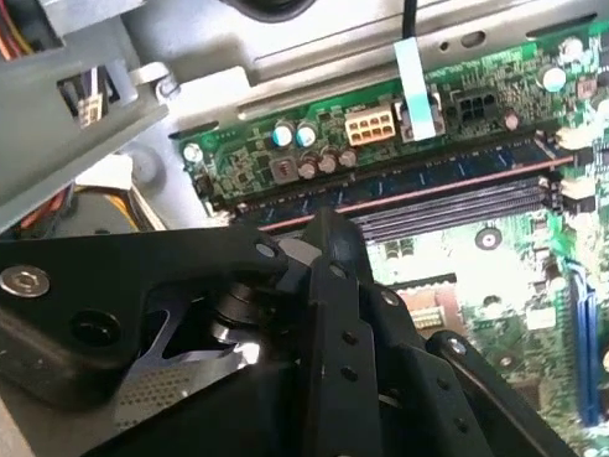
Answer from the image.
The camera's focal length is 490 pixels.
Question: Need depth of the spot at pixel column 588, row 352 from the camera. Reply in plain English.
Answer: 9.3 inches or so.

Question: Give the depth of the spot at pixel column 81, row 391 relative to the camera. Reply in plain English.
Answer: Approximately 2.6 inches.

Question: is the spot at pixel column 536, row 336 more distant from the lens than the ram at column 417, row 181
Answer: yes

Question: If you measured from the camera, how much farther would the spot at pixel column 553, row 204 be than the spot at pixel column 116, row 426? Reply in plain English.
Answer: It's 5.0 inches farther away.

